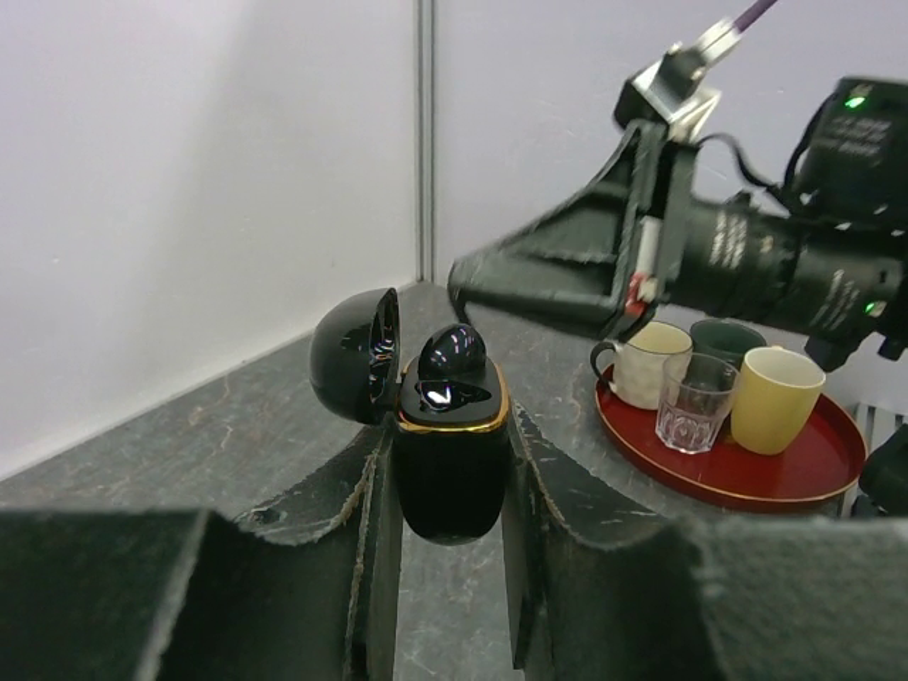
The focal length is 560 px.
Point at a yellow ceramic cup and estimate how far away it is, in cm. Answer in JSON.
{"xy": [781, 383], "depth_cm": 57.1}
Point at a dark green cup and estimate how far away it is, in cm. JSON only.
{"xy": [720, 339], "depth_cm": 69.5}
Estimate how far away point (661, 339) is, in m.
0.69
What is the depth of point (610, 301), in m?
0.26
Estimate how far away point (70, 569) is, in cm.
3.1
